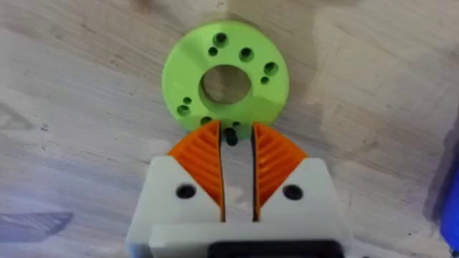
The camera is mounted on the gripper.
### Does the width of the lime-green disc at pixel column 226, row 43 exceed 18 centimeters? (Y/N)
N

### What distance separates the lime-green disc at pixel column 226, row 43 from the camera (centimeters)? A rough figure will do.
~17 centimeters

